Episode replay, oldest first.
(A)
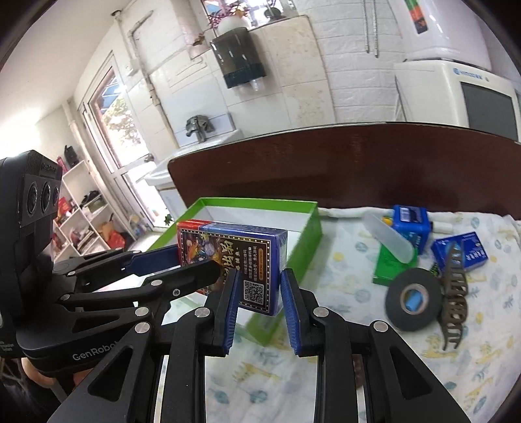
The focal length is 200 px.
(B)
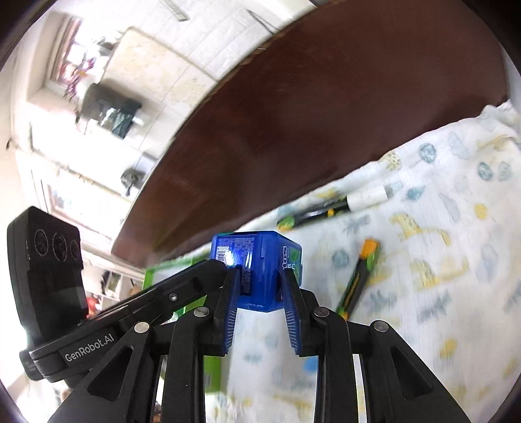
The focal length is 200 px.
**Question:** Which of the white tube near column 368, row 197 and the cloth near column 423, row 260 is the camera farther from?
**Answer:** the white tube

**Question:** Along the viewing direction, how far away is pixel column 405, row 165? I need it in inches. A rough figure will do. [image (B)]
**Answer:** around 6 inches

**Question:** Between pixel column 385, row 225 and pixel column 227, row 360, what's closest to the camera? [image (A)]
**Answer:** pixel column 227, row 360

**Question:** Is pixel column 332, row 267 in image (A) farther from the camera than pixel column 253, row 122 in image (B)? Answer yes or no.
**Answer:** yes

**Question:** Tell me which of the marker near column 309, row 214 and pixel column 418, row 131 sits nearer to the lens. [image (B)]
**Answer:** pixel column 418, row 131

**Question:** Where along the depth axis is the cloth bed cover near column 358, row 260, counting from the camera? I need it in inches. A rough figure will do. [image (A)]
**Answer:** around 10 inches

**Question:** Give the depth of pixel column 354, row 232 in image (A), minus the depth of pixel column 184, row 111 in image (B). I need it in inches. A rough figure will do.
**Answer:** -13 inches

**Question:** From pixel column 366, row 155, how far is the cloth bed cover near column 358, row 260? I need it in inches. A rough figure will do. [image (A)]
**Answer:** around 6 inches

